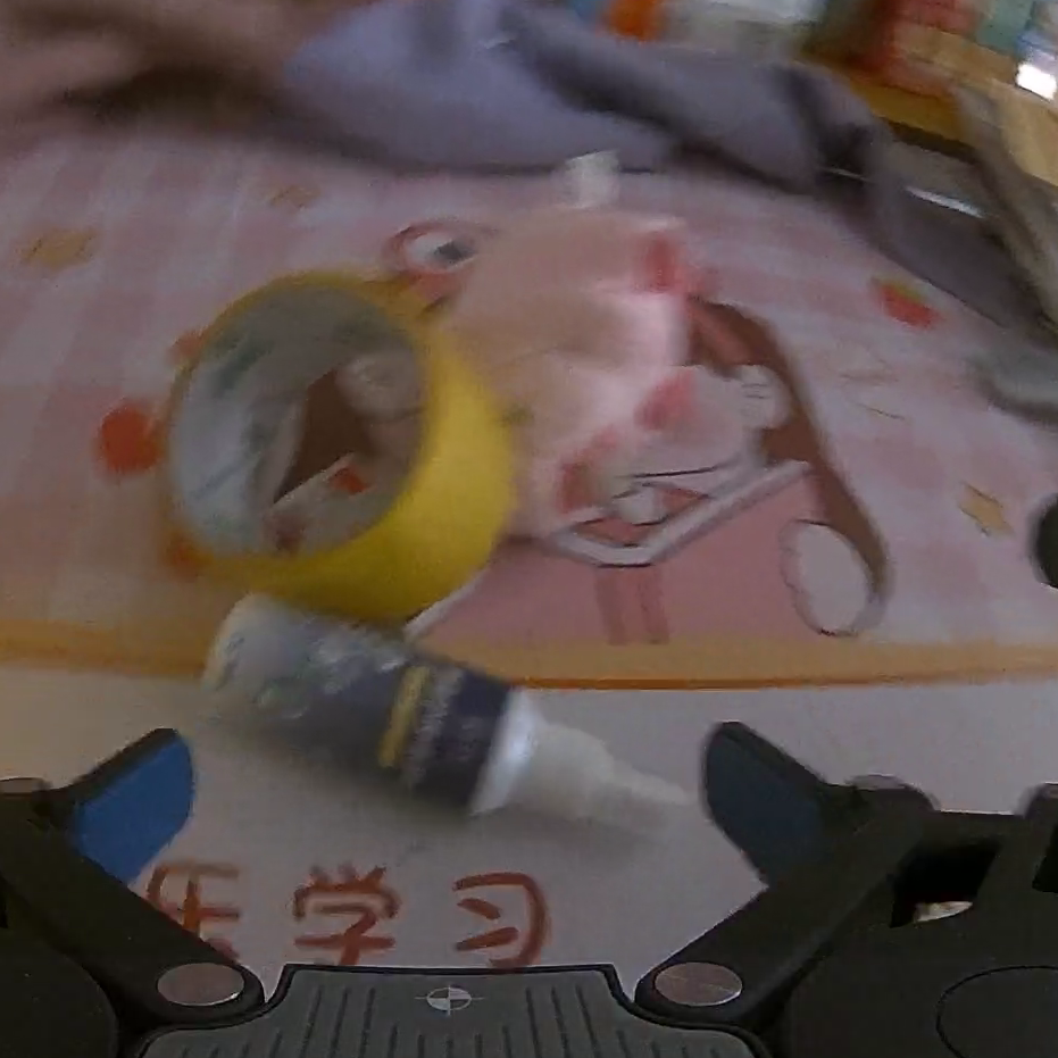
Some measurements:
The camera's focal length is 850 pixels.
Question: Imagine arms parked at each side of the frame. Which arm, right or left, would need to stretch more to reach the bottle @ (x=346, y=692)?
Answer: Right

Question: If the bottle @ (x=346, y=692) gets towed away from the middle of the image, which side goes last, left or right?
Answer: Right

